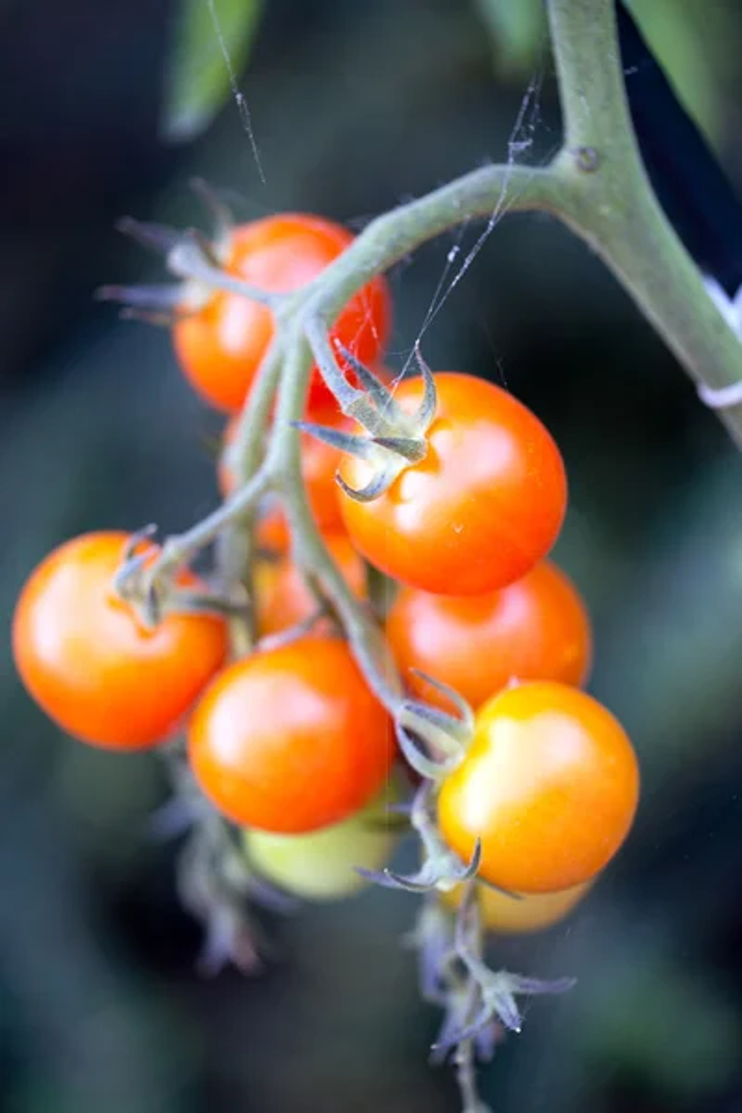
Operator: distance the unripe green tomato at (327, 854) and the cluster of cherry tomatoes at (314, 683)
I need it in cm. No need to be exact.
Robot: Approx. 4 cm
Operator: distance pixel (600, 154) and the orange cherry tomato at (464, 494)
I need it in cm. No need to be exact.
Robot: Approx. 5 cm
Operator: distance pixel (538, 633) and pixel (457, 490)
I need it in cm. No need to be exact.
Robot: Approx. 4 cm
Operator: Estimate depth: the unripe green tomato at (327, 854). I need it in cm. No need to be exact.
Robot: Approx. 28 cm
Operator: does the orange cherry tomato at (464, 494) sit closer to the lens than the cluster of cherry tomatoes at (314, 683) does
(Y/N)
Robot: Y
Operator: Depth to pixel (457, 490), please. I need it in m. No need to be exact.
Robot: Approx. 0.22 m
